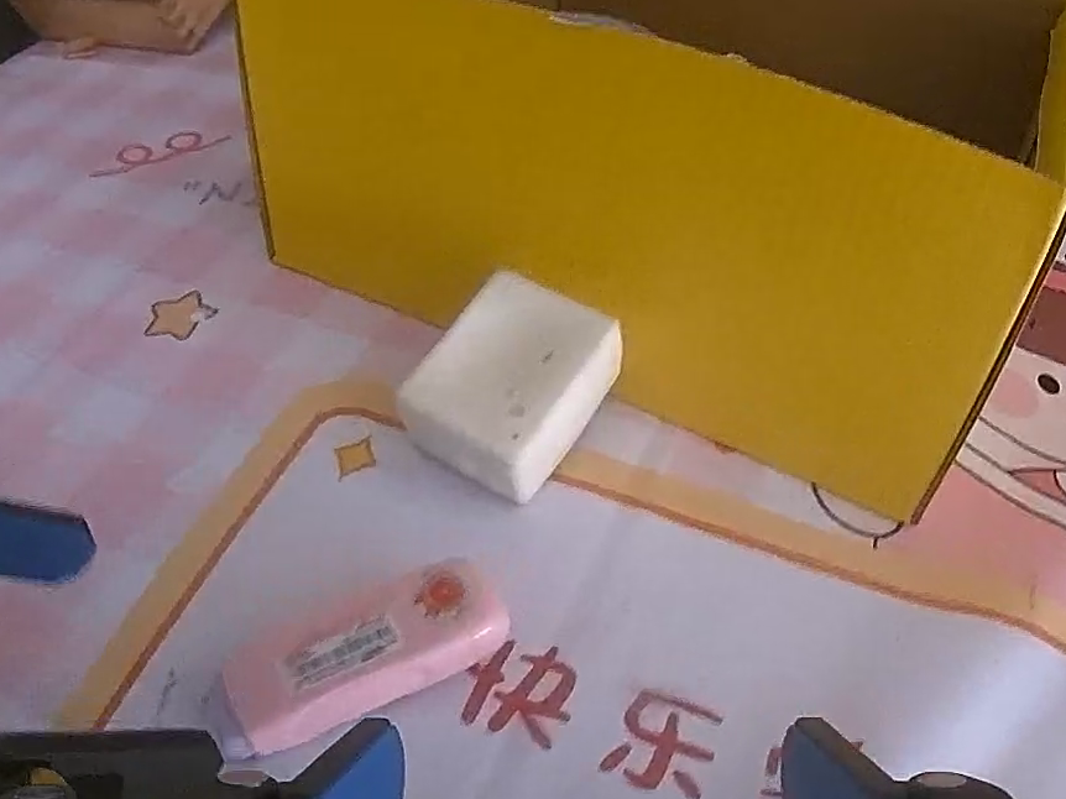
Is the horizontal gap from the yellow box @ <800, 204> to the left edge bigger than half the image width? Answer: yes
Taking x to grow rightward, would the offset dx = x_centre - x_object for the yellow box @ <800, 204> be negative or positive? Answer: negative
